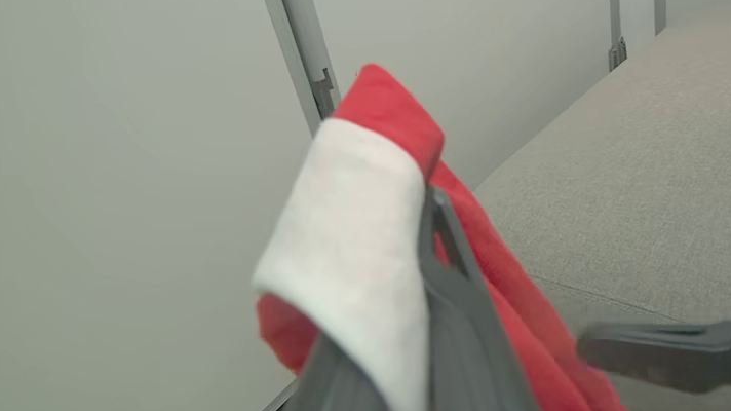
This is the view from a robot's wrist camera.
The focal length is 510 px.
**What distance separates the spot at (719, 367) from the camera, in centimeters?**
10.0 cm

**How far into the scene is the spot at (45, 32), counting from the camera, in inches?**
20.9 in

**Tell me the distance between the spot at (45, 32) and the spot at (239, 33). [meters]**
0.218 m

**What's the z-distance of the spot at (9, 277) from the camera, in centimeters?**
55.6 cm

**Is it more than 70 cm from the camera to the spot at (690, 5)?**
Yep

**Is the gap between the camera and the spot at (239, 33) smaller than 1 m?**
Yep

